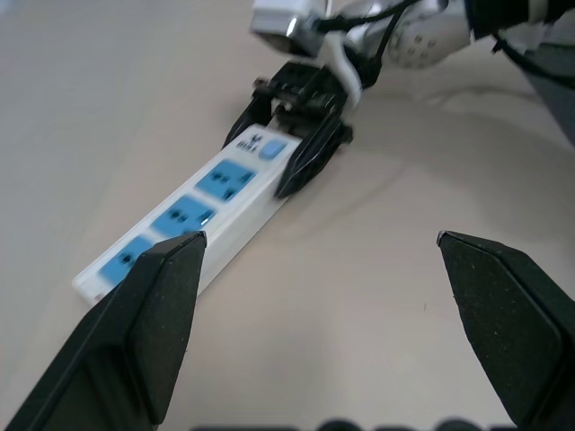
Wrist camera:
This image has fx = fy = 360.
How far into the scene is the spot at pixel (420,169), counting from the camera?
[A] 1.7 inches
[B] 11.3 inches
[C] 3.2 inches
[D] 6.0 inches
B
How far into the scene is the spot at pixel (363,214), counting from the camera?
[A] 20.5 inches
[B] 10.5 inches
B
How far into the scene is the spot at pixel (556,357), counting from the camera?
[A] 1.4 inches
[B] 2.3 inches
B
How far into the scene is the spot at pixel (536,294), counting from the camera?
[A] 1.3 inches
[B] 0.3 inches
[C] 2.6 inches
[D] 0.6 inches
C
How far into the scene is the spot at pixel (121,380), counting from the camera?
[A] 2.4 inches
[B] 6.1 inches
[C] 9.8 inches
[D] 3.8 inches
A
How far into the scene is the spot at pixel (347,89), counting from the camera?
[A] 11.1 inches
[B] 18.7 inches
A
